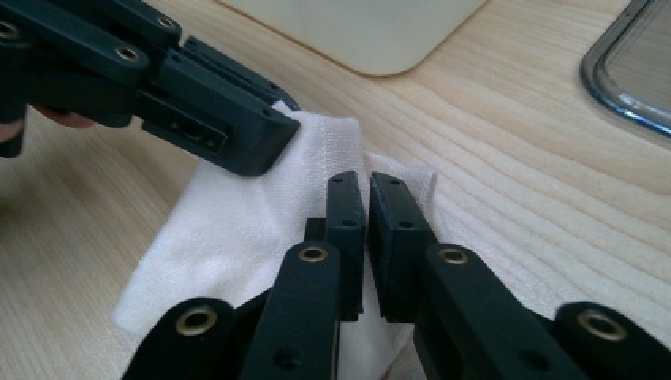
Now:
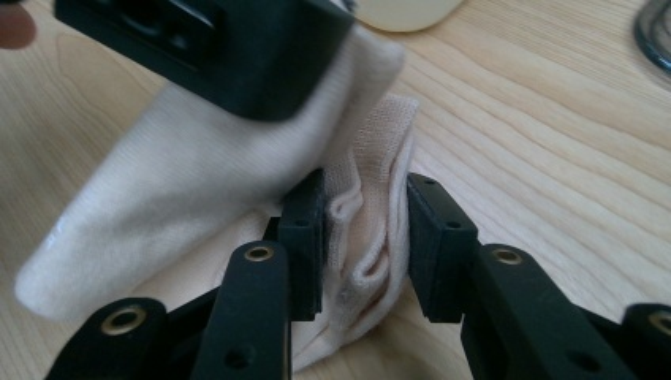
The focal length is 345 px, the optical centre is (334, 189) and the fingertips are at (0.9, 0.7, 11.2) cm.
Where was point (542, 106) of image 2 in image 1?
[504, 139]
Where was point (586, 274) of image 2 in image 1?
[543, 285]
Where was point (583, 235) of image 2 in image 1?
[540, 251]
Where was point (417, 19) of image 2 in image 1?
[395, 65]
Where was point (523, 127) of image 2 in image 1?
[488, 158]
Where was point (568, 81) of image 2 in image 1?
[527, 117]
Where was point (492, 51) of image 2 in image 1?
[461, 91]
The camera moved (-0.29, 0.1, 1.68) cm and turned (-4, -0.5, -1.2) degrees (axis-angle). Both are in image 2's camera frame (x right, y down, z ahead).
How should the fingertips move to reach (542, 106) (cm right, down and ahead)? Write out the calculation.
Same point in image 1: (504, 139)
Lens distortion: small
Without the rotation = (504, 139) rotated by (4, 0.5, 1.2) degrees = (511, 118)
Disparity in x = 511 − 542 = -31 px
Pixels from centre = 511 − 334 = 177 px
Depth = (focal length × move right − pixels from centre × move ahead) / disparity = (345 × (-0.29) − 177 × 1.68) / (-31) = (-100.05 − 297.36) / (-31) = -397.41 / (-31) = 12.8 cm
Right of the camera = (x − centre x) × depth / focal length = (542 − 334) × 12.8 / 345 = 7.7 cm
Down from the camera = (y − centre y) × depth / focal length = (106 − 189) × 12.8 / 345 = -3.1 cm
Offset = (right, down, depth) − fingertips = (7.7, -3.1, 12.8) − (0.9, 0.7, 11.2) = (6.8, -3.8, 1.6) cm
Between the fingers? no
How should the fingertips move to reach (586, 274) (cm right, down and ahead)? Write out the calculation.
Same point in image 1: (543, 285)
Lens distortion: small
Without the rotation = (543, 285) rotated by (4, 0.5, 1.2) degrees = (542, 264)
Disparity in x = 542 − 586 = -44 px
Pixels from centre = 542 − 334 = 208 px
Depth = (focal length × move right − pixels from centre × move ahead) / disparity = (345 × (-0.29) − 208 × 1.68) / (-44) = (-100.05 − 349.44) / (-44) = -449.49 / (-44) = 10.2 cm
Right of the camera = (x − centre x) × depth / focal length = (586 − 334) × 10.2 / 345 = 7.5 cm
Down from the camera = (y − centre y) × depth / focal length = (274 − 189) × 10.2 / 345 = 2.5 cm
Offset = (right, down, depth) − fingertips = (7.5, 2.5, 10.2) − (0.9, 0.7, 11.2) = (6.6, 1.8, -1.0) cm
Between the fingers? no
